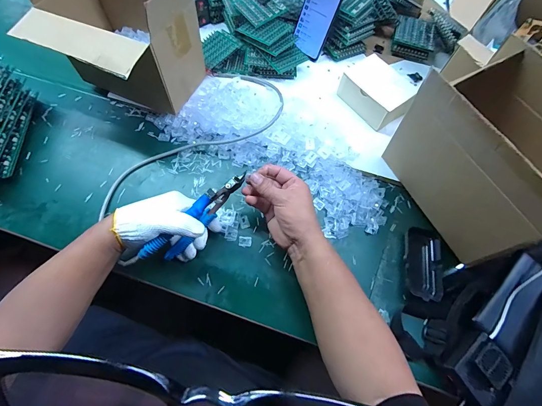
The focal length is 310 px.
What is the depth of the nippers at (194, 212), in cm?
45.8
